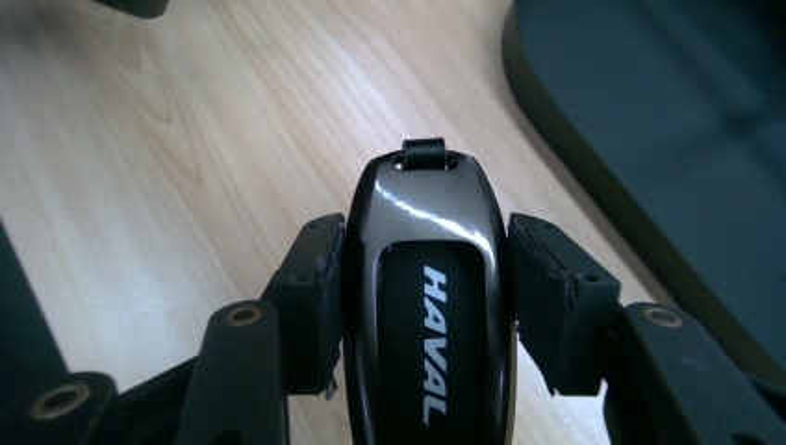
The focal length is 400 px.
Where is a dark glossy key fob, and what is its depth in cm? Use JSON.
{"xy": [429, 347], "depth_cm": 8.3}
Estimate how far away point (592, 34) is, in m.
0.227
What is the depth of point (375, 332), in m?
0.083
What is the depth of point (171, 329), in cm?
20.0
